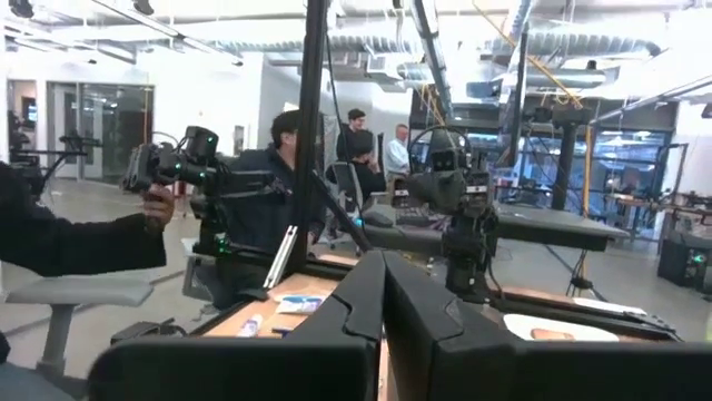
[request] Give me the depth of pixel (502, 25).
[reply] Close to 3788 mm.
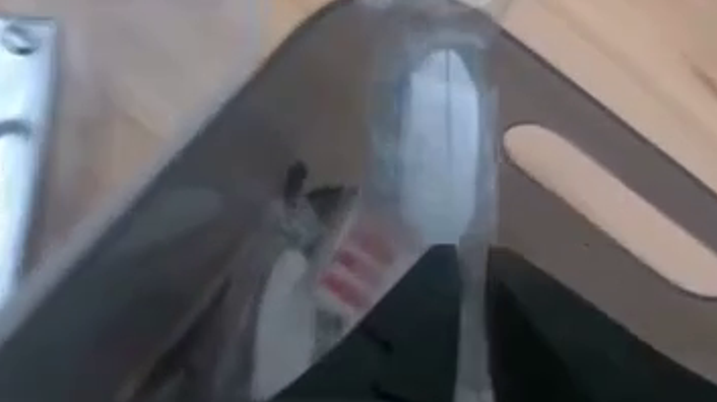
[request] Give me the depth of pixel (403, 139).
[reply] Close to 113 mm.
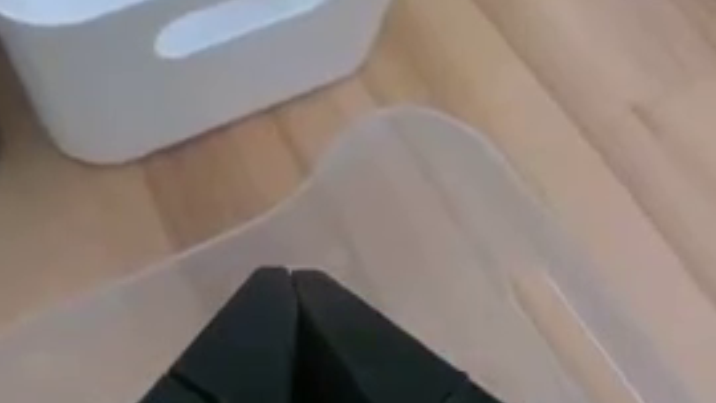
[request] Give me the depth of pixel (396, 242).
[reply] Close to 277 mm.
